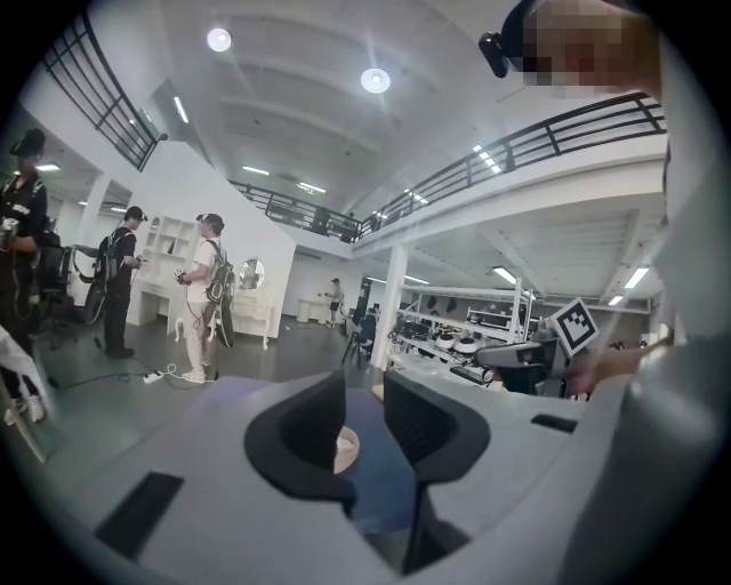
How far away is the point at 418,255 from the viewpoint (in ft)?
13.427

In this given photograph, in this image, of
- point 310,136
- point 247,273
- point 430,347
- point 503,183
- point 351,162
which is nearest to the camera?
point 503,183

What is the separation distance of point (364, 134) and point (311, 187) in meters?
3.697

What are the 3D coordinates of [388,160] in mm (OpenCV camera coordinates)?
(845, -4416, 5041)

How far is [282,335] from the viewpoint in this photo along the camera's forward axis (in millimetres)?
3743

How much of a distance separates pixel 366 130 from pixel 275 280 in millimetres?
5075

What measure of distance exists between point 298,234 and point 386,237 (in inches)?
100.66

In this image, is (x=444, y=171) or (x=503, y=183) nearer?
(x=503, y=183)

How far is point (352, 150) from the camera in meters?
4.925

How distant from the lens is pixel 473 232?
204.0 centimetres

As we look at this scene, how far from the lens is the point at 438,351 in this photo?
2.121 metres

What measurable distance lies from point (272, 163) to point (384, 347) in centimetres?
780.0

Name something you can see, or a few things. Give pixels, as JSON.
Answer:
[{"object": "box", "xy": [344, 447]}]

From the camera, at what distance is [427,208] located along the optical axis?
252.6 centimetres

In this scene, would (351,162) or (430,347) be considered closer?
(430,347)

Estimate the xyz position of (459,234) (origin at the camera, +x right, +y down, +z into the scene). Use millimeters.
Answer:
(1368, -789, 2221)

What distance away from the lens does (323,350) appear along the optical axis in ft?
11.385

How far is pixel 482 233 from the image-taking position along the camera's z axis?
201.0cm
